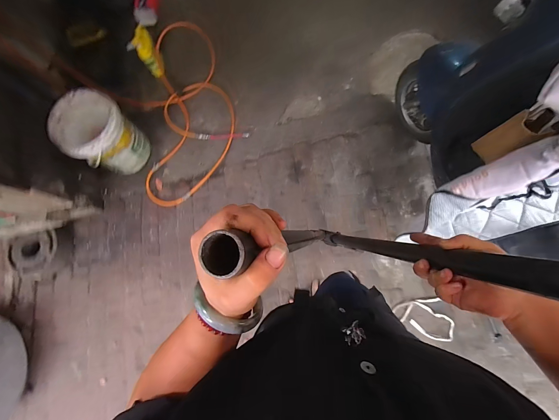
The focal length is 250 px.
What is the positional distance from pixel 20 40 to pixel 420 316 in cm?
224.5

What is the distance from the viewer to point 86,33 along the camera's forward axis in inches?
57.60

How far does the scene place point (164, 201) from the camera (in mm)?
1380

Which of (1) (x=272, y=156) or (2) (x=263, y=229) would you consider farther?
(1) (x=272, y=156)

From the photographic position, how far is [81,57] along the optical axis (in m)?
1.45

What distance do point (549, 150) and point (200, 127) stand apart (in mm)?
1406

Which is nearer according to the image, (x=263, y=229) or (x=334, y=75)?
(x=263, y=229)

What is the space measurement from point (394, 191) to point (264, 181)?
69.9cm

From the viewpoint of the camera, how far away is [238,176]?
1418 millimetres

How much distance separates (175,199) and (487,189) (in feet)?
4.39

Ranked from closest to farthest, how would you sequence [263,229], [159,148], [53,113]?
[263,229]
[53,113]
[159,148]

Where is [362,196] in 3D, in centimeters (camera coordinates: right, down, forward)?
(44.3, -7.3, 134.8)

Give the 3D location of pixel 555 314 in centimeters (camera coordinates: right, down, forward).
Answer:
(26.6, 10.0, 24.3)

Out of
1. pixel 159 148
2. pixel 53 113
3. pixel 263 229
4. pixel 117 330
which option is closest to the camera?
pixel 263 229

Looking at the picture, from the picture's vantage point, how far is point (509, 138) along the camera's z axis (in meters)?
0.79

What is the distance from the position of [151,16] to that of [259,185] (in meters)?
1.35

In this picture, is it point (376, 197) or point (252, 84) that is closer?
point (376, 197)

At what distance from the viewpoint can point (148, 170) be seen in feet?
4.60

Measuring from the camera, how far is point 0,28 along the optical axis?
3.485ft

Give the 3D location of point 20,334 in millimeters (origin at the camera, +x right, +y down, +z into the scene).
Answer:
(-1232, 594, 1200)

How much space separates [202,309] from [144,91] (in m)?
1.68

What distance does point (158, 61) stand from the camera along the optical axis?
4.745 ft

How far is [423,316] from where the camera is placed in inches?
47.07
